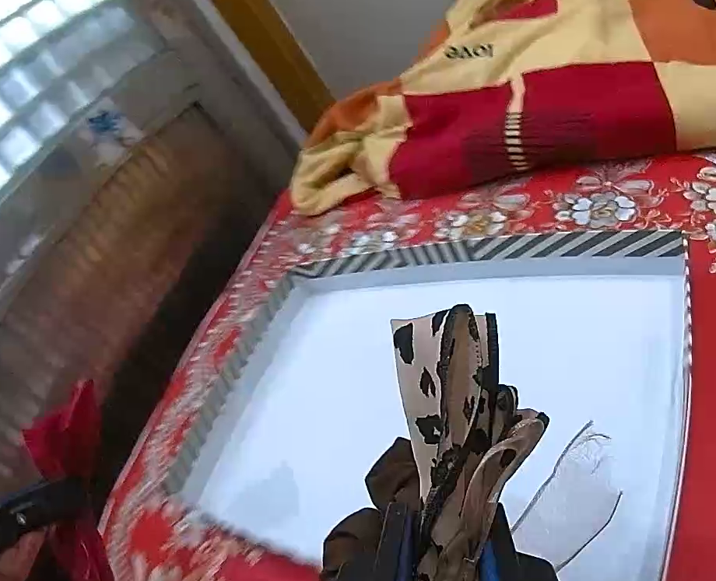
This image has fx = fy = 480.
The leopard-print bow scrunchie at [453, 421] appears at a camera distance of 10 centimeters.
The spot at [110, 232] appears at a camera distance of 58 centimeters.
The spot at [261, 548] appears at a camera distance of 28 centimeters.
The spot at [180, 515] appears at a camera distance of 34 centimeters.
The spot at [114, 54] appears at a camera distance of 59 centimeters.
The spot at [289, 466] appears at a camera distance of 31 centimeters.
